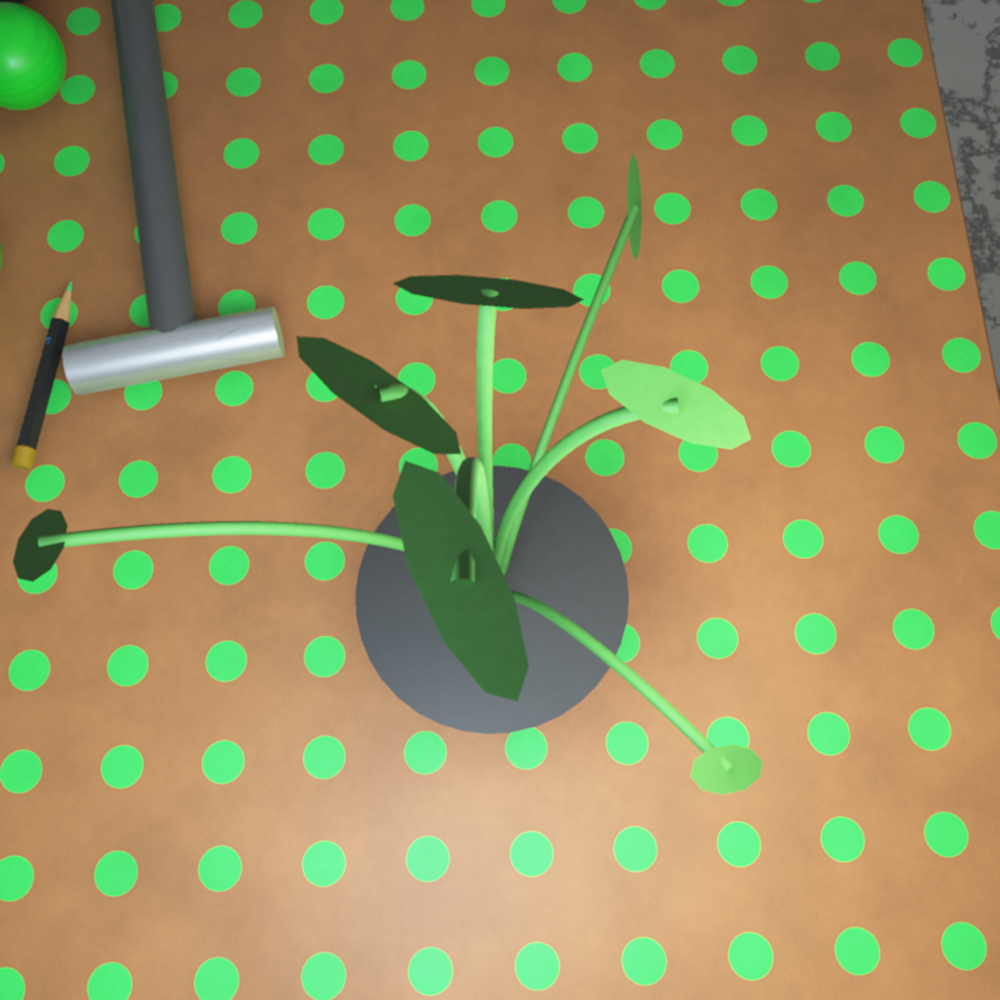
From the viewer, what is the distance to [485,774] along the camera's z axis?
525 mm

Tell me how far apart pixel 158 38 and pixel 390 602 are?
1.304 feet

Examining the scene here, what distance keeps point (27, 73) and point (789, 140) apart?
42.9 cm

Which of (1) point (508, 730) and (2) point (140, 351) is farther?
(2) point (140, 351)

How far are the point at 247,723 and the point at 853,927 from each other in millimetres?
302

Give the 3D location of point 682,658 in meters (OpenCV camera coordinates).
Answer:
(0.091, 0.079, 0.541)

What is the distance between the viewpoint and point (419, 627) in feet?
1.458

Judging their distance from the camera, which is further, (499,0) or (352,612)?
(499,0)

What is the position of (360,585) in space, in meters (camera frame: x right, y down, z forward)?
(-0.058, 0.035, 0.450)

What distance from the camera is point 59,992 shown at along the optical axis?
1.636 ft

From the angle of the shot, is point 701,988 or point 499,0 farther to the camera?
point 499,0

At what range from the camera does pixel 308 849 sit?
1.693 feet

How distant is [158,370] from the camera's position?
570mm

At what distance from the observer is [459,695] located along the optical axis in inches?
17.17

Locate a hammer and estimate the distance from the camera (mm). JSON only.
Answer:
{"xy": [161, 245], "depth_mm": 584}

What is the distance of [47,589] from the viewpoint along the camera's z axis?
0.555 meters

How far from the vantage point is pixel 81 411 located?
58.4 centimetres

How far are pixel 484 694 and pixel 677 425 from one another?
209 millimetres
